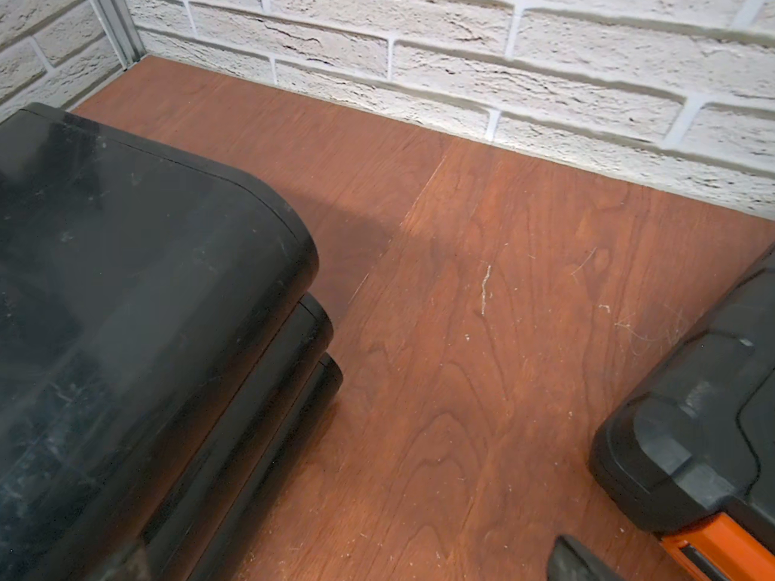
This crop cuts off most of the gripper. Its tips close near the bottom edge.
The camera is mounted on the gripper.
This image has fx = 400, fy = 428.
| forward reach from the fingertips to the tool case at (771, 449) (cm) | 9.1 |
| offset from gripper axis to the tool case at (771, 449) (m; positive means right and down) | 0.204, 0.047 |
